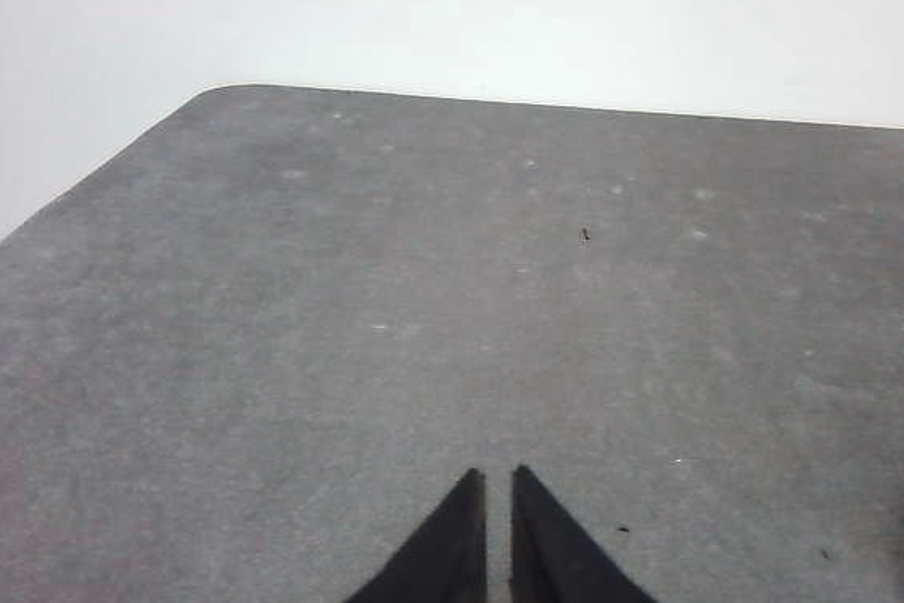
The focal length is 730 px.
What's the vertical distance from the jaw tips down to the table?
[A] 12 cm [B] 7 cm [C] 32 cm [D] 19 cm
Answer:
[A]
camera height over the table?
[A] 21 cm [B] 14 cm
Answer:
[A]
